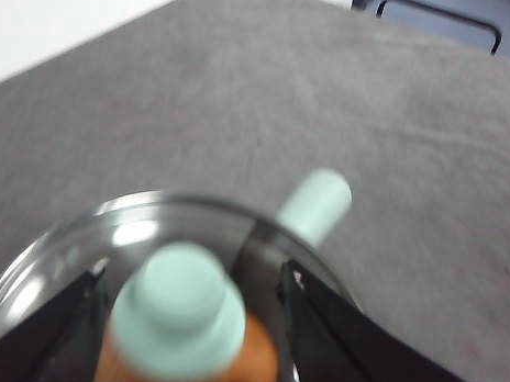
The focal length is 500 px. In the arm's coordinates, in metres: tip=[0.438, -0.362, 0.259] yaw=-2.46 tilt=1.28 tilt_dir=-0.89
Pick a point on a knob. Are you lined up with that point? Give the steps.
Knob: pixel (177, 317)
Where the gripper would land if it went straight down: (197, 380)
Gap right in the picture ≈ -0.006 m
Gap up in the picture ≈ 0.010 m
Picture right, in the arm's axes = (cos(yaw), sin(yaw)) = (cos(-2.46), sin(-2.46)) = (-0.777, -0.630)
Picture up, in the arm's axes = (-sin(yaw), cos(yaw)) = (0.630, -0.777)
Move = gap right × picture right + gap up × picture up = -0.006 × (-0.777, -0.630) + 0.010 × (0.630, -0.777) = (0.011, -0.004) m
Goal = tip + move = (0.438, -0.362) + (0.011, -0.004) = (0.449, -0.366) m
Length of the move = √(0.011² + (-0.004)²) = 0.012 m
Lined up (within 0.02 m)? 0.012 < 0.02, so yes
